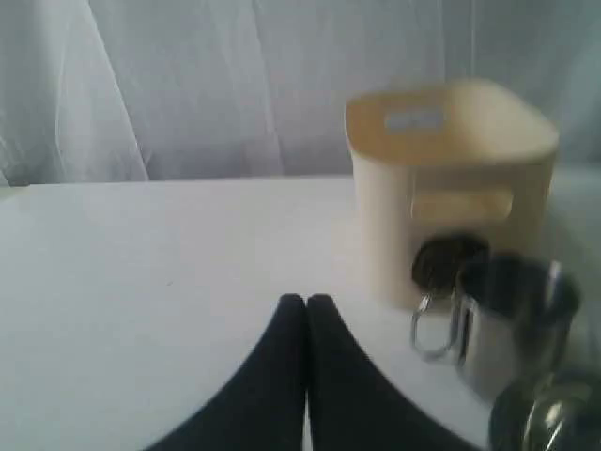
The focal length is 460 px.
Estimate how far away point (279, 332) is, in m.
0.095
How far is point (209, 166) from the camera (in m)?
0.806
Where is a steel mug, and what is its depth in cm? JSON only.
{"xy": [516, 304], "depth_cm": 37.3}
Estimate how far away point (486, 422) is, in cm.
33.1
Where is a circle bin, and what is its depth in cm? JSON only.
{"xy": [455, 146], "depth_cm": 58.0}
